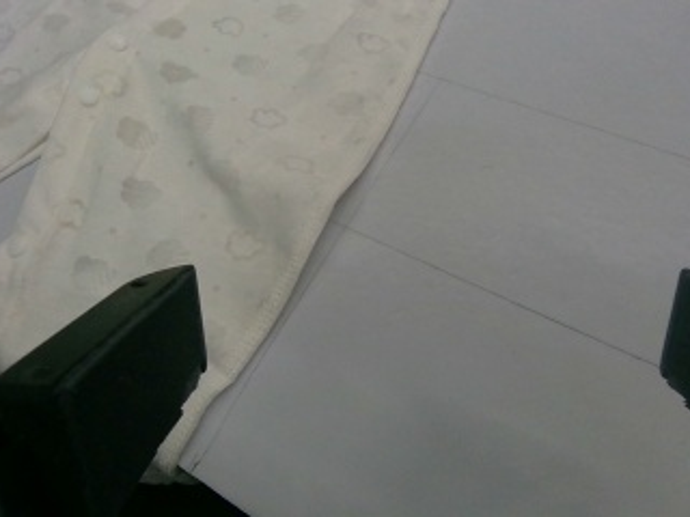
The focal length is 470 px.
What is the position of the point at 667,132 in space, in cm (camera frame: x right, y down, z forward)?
(14.1, -5.5, 19.2)

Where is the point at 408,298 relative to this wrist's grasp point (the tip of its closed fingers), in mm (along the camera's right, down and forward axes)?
(6, 9, 70)

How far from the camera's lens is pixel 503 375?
6.39 inches

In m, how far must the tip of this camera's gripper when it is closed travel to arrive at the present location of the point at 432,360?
0.07

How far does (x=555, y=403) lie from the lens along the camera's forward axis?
15.5cm

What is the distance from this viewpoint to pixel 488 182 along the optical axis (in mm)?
197

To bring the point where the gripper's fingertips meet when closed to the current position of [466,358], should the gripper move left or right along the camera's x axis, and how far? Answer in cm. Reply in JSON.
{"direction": "right", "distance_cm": 2.5}

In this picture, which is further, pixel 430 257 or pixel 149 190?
pixel 149 190

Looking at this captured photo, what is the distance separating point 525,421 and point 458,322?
0.04m

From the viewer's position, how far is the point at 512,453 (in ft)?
0.50

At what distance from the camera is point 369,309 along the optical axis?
0.18 metres

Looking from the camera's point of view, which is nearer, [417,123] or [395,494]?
[395,494]

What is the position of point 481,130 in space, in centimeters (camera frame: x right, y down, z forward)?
(6.3, -5.8, 20.8)

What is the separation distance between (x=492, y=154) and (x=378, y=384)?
0.365 ft

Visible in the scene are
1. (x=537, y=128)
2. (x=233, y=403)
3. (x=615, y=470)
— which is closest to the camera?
(x=615, y=470)

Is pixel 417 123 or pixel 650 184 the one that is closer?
pixel 650 184

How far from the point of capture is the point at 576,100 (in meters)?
0.21

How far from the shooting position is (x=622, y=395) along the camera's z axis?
0.15 metres

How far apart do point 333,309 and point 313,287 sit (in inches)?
0.49

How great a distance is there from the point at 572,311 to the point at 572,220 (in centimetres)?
3.9

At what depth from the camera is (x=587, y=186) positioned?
0.19 metres

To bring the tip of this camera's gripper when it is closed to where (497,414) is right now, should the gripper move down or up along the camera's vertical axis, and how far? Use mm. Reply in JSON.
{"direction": "down", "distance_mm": 48}

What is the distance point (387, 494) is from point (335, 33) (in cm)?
21.8

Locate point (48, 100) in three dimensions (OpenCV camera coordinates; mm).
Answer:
(-147, -79, 247)

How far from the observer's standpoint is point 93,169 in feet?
0.74

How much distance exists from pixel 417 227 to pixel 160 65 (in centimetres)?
15.8

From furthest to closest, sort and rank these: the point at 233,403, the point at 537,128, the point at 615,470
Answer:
the point at 537,128, the point at 233,403, the point at 615,470
